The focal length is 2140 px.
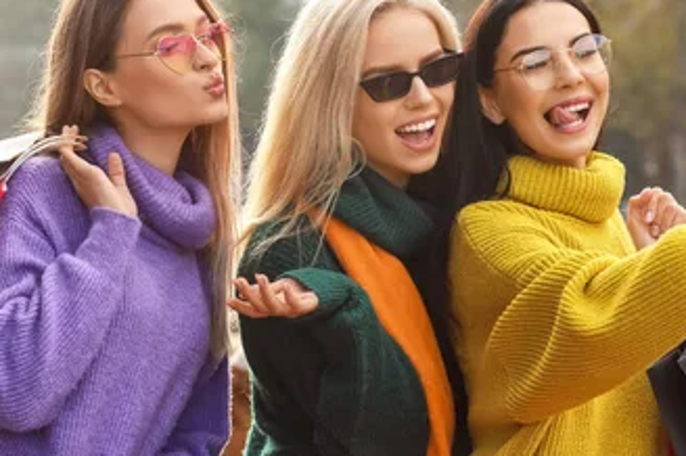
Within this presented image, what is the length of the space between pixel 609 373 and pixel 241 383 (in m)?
2.98

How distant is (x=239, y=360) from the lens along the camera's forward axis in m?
6.50

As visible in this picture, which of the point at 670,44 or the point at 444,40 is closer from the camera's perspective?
the point at 444,40

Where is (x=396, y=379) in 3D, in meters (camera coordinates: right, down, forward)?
(0.08, 0.24, 3.36)

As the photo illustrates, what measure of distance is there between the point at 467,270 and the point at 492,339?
15 cm

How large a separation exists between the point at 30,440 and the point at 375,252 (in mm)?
623

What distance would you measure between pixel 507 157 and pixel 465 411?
429 millimetres

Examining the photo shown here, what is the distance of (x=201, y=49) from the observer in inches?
144

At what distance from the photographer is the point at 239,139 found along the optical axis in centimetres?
381

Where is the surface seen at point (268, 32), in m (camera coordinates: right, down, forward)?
(-2.27, -5.99, 65.70)

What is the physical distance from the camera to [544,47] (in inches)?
141

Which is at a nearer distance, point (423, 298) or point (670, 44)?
point (423, 298)

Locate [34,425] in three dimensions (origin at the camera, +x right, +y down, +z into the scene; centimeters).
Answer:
(-48, 30, 333)

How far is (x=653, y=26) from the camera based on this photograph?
4546 centimetres

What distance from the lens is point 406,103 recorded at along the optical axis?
353 cm

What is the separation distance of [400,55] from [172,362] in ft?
2.08

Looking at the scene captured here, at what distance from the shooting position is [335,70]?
11.7ft

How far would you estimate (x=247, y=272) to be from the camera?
11.4ft

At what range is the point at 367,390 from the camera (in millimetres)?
3323

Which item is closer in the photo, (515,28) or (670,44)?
(515,28)

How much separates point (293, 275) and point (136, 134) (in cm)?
52
